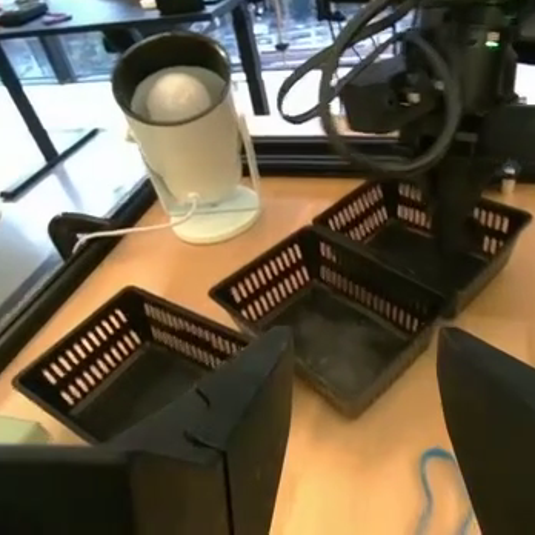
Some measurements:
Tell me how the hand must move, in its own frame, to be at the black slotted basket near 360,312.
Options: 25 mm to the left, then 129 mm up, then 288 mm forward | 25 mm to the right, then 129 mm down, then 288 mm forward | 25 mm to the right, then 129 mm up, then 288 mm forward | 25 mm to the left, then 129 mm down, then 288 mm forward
25 mm to the right, then 129 mm down, then 288 mm forward

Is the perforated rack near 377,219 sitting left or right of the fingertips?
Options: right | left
right

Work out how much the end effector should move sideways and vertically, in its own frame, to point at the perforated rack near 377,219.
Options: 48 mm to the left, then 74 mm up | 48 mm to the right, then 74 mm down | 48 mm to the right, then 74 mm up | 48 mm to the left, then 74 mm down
48 mm to the right, then 74 mm down

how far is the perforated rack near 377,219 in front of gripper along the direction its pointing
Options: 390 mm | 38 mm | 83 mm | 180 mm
390 mm

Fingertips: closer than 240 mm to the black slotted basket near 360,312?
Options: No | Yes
No

